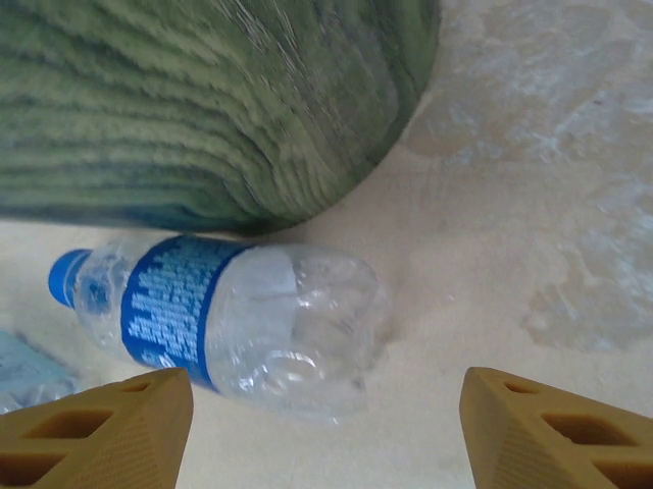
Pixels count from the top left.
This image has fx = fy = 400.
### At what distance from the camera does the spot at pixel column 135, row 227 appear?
About 13.1 cm

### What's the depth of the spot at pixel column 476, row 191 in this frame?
About 15.3 cm

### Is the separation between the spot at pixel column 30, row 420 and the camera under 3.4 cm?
No

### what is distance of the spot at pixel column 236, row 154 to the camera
About 10.1 cm

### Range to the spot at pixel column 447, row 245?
About 15.6 cm

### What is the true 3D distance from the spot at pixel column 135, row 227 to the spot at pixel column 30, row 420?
About 7.4 cm

